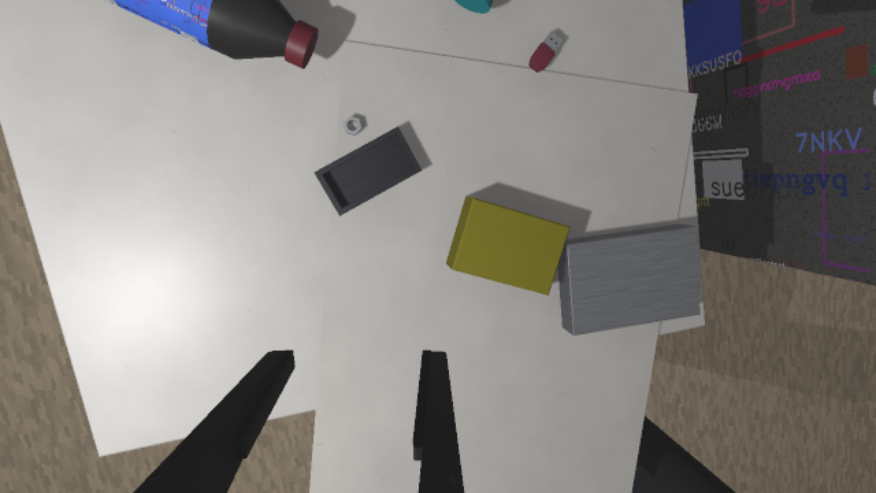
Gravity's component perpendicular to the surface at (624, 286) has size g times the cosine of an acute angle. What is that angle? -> 0°
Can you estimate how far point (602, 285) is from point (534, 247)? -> 73 millimeters
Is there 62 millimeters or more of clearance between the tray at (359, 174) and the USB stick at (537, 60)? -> yep
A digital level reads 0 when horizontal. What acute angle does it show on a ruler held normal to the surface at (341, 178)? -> 90°
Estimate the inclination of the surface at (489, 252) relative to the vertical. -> 90°
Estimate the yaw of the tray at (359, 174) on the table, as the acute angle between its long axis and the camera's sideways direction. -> 29°
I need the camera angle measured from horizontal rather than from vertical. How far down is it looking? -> 78°
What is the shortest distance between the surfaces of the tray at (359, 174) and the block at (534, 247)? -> 43 millimeters
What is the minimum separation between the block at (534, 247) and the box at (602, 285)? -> 5 millimeters
